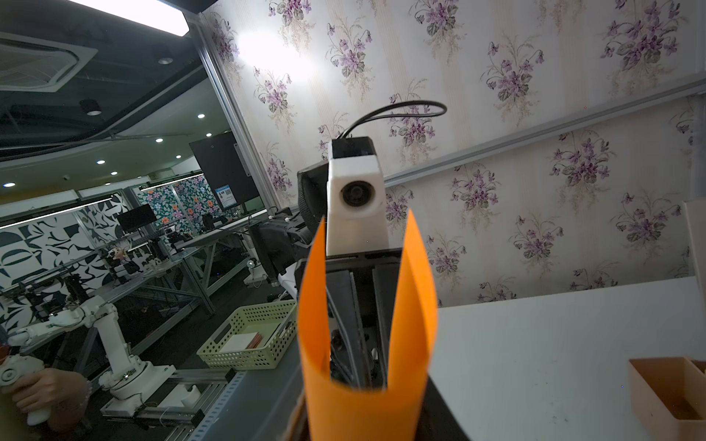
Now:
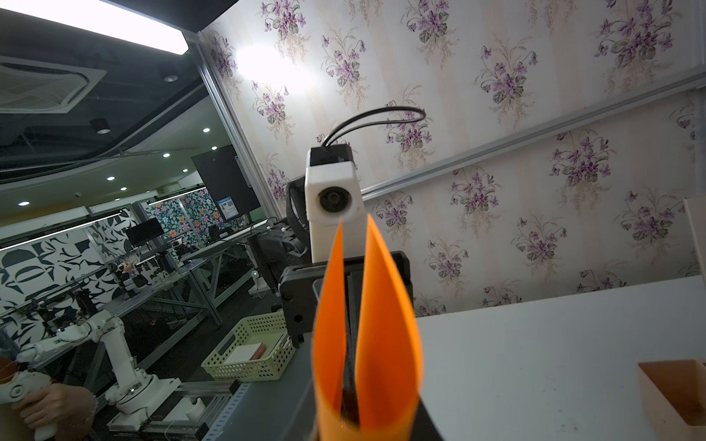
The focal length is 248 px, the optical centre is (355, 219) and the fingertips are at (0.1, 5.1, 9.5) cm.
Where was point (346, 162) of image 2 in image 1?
[370, 155]
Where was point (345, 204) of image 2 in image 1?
[368, 198]
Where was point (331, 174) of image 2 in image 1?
[356, 168]
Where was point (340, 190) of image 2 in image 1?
[364, 184]
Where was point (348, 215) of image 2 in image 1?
[371, 209]
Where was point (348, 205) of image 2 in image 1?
[371, 200]
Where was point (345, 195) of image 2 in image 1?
[368, 189]
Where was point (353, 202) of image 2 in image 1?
[376, 196]
